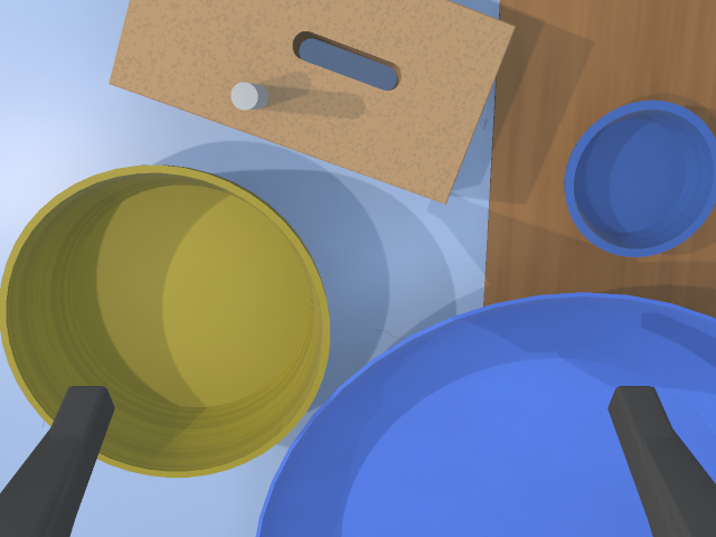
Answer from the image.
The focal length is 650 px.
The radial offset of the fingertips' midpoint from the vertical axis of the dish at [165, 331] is 3.2 inches.
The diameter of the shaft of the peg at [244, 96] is 0.4 inches.
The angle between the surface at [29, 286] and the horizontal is 78 deg.
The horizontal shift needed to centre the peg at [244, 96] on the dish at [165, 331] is 3.8 inches.
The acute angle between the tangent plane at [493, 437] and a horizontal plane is 0 deg.
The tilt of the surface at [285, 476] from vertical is 42 deg.
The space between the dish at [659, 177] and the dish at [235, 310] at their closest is 4.1 inches.
